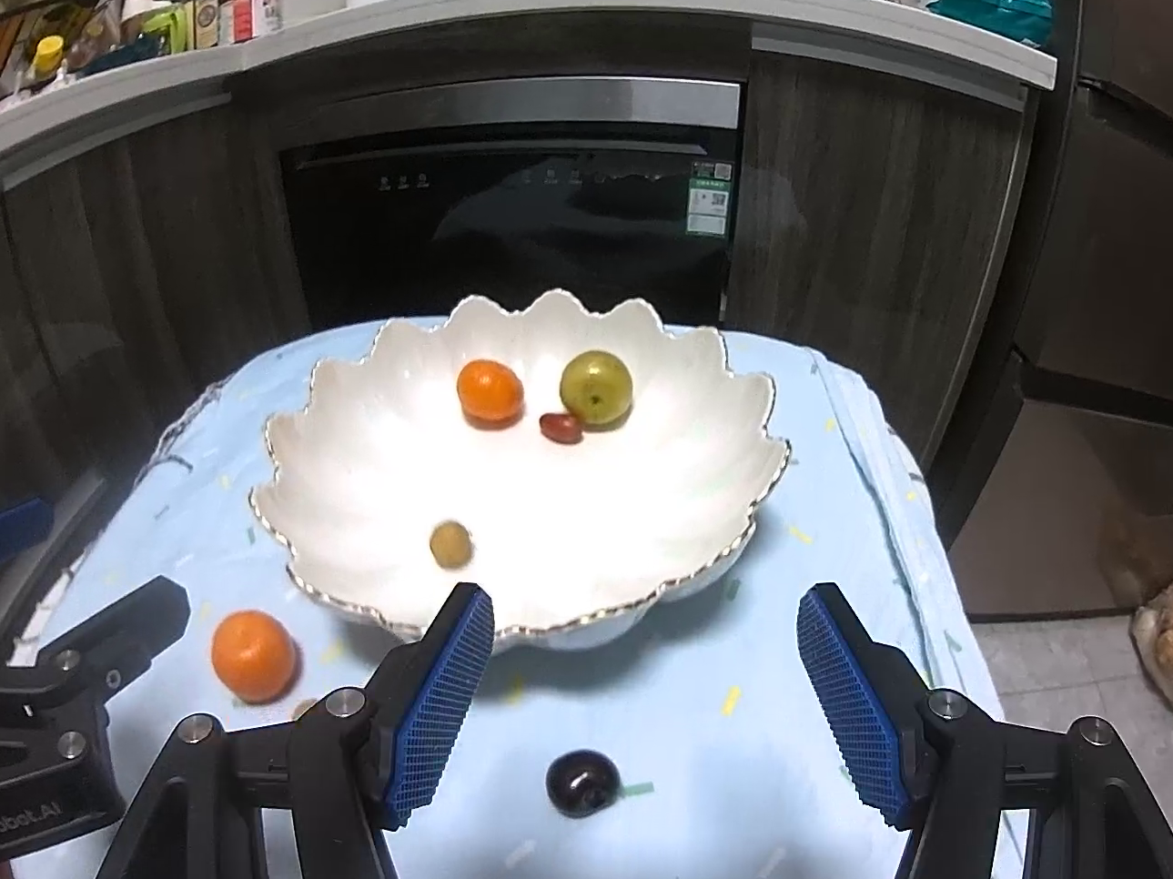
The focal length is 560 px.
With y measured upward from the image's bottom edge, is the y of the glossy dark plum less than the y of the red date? yes
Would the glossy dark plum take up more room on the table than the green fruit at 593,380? no
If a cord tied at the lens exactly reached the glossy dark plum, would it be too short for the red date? yes
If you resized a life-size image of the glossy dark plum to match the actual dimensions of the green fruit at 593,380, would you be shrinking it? no
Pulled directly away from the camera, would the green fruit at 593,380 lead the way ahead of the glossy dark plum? yes
